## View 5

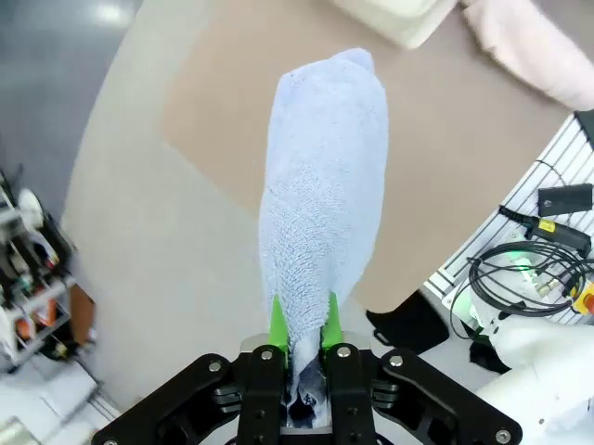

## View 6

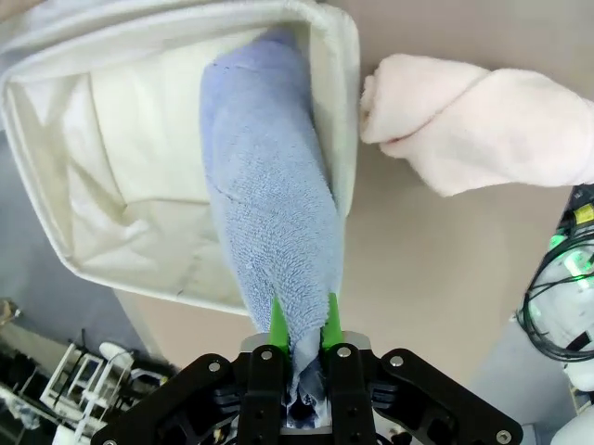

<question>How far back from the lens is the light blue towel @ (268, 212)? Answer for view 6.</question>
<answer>5.9 inches</answer>
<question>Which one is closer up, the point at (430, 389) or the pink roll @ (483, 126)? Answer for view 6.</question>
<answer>the point at (430, 389)</answer>
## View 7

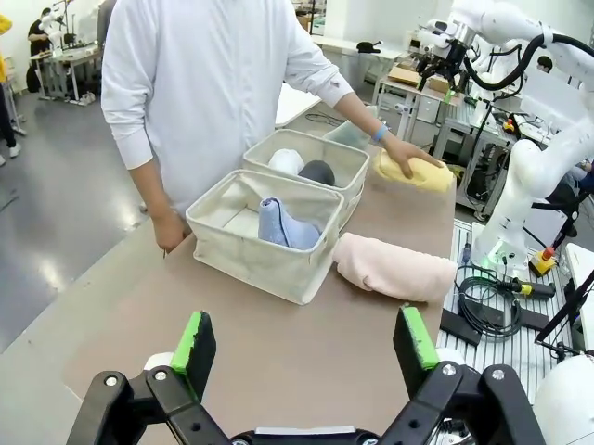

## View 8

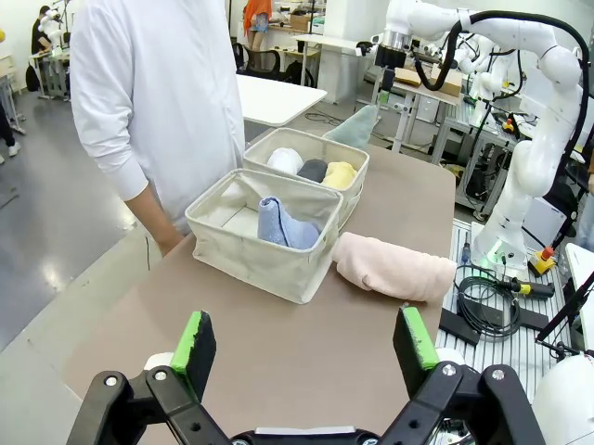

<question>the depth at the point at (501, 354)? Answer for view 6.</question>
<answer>76.3 inches</answer>
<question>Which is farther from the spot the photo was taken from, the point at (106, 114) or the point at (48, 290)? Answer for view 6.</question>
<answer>the point at (48, 290)</answer>
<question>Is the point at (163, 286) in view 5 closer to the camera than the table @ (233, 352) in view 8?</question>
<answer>no</answer>
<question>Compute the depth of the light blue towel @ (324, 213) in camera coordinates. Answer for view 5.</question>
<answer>6.1 inches</answer>
